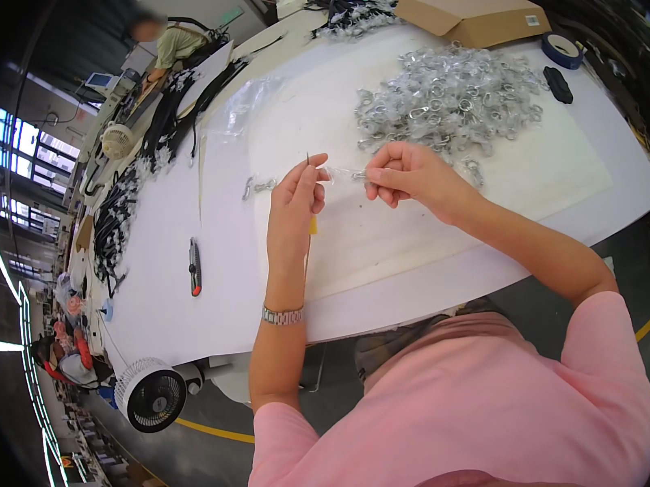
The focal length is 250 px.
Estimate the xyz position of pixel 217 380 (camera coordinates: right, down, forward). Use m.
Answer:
(-0.447, 0.549, 0.830)

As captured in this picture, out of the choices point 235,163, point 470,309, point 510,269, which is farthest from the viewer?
point 235,163

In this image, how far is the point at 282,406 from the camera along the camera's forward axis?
31.5 cm

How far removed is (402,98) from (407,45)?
0.278 metres

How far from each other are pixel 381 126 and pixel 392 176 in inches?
7.09

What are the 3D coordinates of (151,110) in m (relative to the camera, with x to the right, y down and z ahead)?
(-1.003, -0.745, 1.009)

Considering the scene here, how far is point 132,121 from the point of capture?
3.525 ft

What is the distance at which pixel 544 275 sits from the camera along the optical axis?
0.230 metres

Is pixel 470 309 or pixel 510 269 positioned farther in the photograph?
pixel 470 309

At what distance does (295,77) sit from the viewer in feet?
1.888

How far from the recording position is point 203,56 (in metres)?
1.117

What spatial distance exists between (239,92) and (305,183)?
21.94 inches

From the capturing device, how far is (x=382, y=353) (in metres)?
0.465

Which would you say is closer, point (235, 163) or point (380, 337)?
point (380, 337)

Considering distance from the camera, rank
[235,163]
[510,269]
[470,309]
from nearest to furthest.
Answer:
[510,269] < [470,309] < [235,163]

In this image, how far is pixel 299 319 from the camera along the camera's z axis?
1.176ft

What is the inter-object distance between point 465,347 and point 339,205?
31.0 cm

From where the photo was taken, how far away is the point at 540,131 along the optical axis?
11.42 inches

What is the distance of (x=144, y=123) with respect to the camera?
1.065 meters

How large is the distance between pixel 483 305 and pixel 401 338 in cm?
19.0

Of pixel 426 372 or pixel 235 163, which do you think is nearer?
pixel 426 372

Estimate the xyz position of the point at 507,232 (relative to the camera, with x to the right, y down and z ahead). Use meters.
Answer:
(0.212, -0.013, 0.235)

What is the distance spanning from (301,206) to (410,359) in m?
0.288
